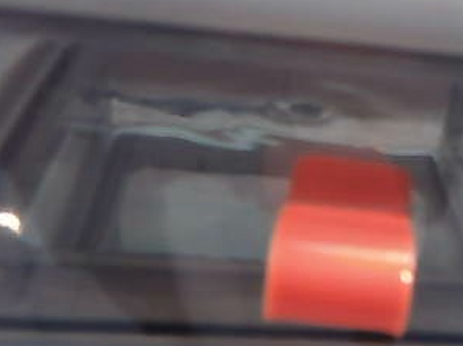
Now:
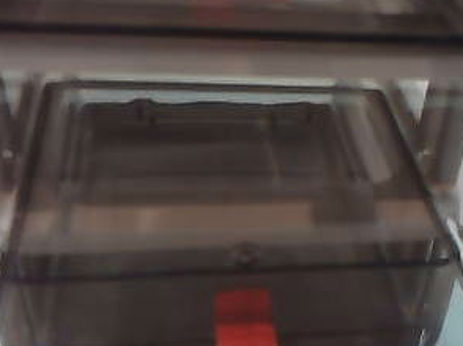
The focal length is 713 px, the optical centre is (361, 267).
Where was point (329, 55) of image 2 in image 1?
out of view
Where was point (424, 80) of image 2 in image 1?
out of view
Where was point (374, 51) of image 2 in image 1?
out of view
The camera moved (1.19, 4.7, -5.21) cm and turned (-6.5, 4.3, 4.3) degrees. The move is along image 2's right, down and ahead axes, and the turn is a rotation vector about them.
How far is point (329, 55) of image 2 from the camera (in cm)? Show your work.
In image 1: out of view, so can't triangulate
Depth ≈ 15.7 cm
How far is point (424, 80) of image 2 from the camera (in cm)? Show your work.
In image 1: out of view, so can't triangulate
Depth ≈ 16.7 cm
